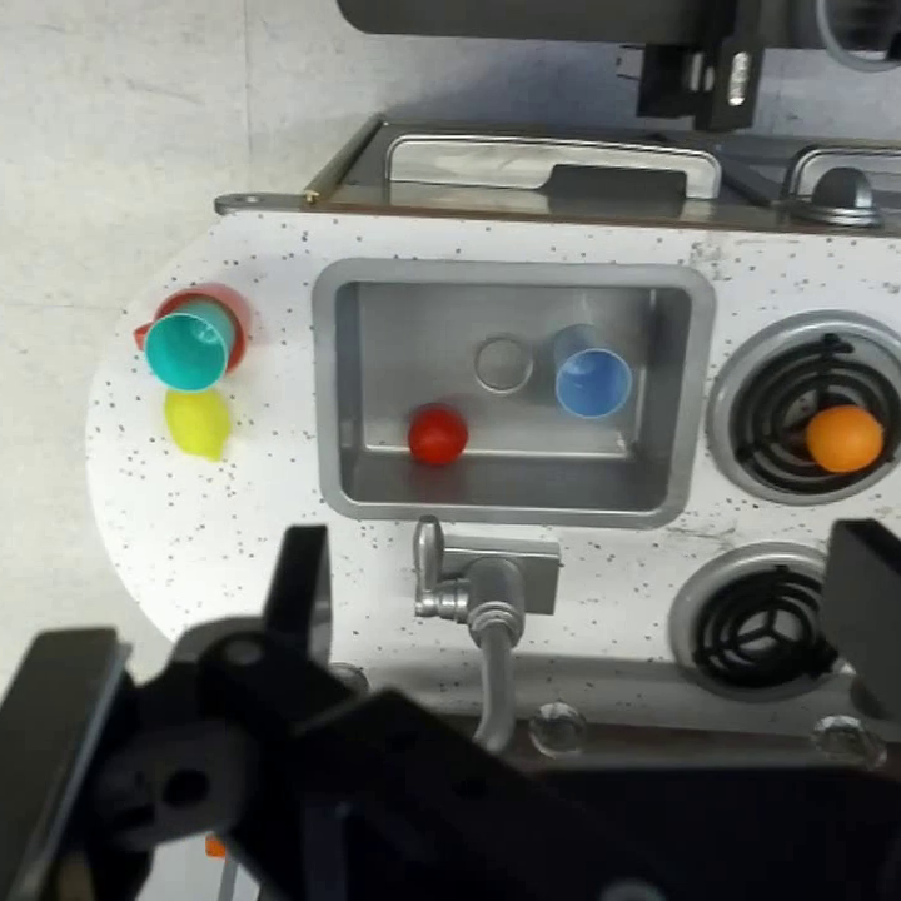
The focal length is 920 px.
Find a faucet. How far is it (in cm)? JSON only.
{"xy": [478, 598], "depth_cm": 57.3}
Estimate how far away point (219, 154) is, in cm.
108.5
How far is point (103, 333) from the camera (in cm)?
119.0
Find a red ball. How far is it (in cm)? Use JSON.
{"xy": [439, 436], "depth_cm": 64.7}
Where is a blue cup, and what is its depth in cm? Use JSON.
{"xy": [590, 367], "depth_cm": 58.3}
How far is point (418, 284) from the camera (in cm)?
63.2
